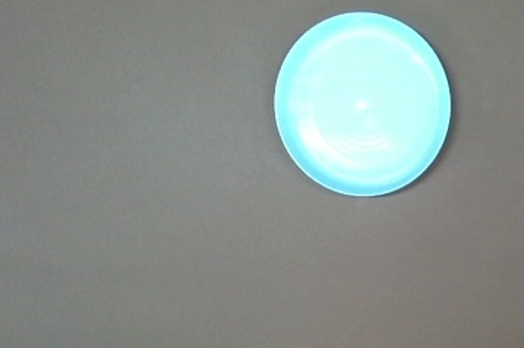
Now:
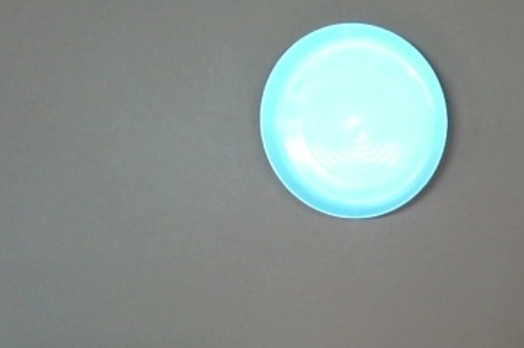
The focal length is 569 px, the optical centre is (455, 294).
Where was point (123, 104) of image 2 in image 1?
[144, 85]
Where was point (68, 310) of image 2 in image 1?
[86, 280]
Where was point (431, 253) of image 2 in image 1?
[433, 231]
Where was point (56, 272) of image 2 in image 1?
[76, 244]
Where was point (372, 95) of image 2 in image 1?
[380, 81]
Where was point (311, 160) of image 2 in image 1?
[321, 140]
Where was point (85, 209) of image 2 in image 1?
[105, 184]
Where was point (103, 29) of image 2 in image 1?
[125, 13]
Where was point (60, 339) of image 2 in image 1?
[79, 308]
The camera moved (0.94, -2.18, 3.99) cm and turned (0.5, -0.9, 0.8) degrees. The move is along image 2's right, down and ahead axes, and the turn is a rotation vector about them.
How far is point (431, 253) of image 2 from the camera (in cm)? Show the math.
Same point in image 1: (433, 231)
Lens distortion: small
With the camera's turn undone = (433, 231) rotated by (-0.5, 0.9, -0.8) degrees = (441, 236)
Disparity in y = 236 − 253 = -17 px
Pixels from centre = 236 − 294 = -58 px
Depth = (focal length × move down − pixels from centre × move ahead) ÷ disparity = (569 × (-2.18) − (-58) × 3.99) ÷ (-17) = (-1240.42 − (-231.42)) ÷ (-17) = -1009 ÷ (-17) = 59.4 cm
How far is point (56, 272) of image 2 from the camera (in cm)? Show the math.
Same point in image 1: (76, 244)
Lens distortion: small
With the camera's turn undone = (76, 244) rotated by (-0.5, 0.9, -0.8) degrees = (88, 255)
Disparity in x = 88 − 56 = 32 px
Pixels from centre = 88 − 455 = -367 px
Depth = (focal length × move right − pixels from centre × move ahead) ÷ disparity = (569 × 0.94 − (-367) × 3.99) ÷ 32 = (534.86 − (-1464.33)) ÷ 32 = 1999.19 ÷ 32 = 62.5 cm
